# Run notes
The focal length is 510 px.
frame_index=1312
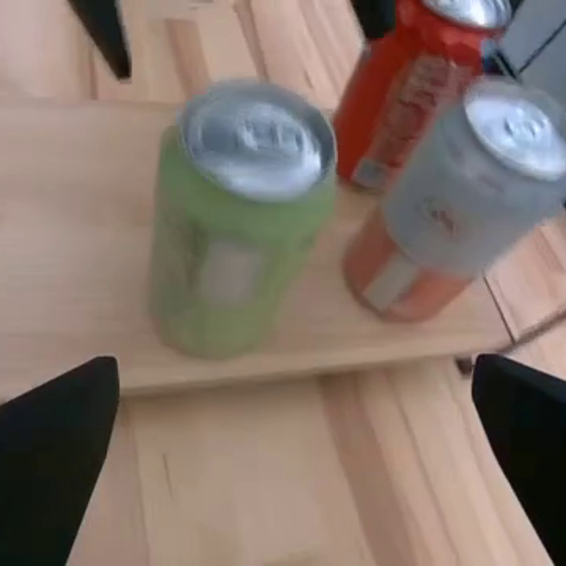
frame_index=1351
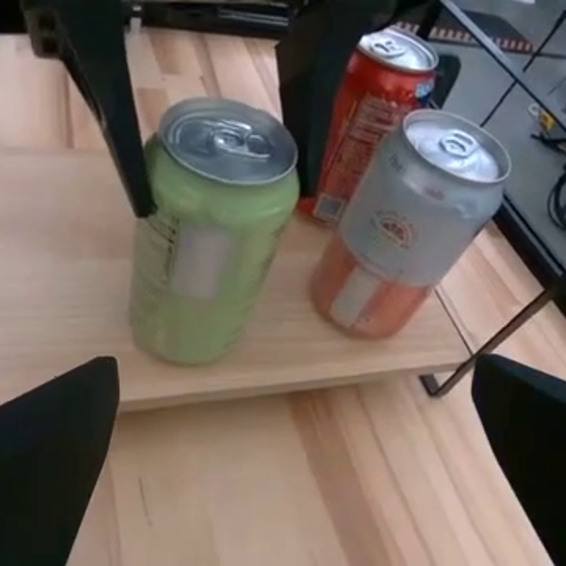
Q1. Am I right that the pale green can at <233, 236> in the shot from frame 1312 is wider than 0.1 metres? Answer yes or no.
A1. no

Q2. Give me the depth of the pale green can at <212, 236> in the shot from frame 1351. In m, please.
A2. 0.201

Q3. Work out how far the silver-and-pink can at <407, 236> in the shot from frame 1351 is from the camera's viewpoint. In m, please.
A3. 0.247

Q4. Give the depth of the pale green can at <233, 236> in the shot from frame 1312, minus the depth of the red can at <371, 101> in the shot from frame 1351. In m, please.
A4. -0.108

